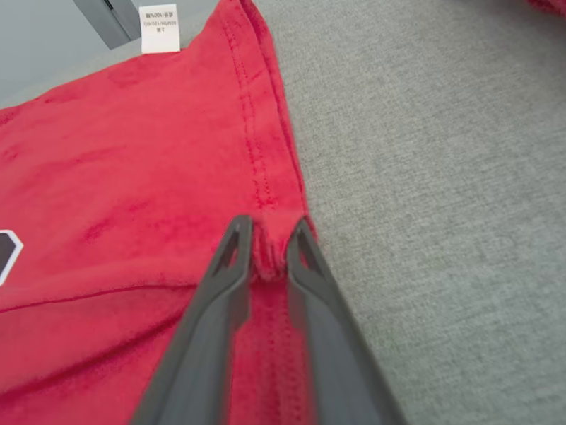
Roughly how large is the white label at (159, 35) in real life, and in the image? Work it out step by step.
Real span ≈ 3.0 cm
Opposite edges: (158, 5), (161, 52)
Span in pixels = √((161 - 158)² + (52 - 5)²) = 47 px
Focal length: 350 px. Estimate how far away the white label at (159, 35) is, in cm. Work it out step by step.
Distance = focal length × real span / span in pixels = 350 × 3.0 / 47 = 22.3 cm
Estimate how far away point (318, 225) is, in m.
0.132
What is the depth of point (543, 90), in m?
0.134
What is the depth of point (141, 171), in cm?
17.2
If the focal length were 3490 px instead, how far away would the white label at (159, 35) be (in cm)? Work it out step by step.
Distance = focal length × real span / span in pixels = 3490 × 3.0 / 47 = 222.8 cm
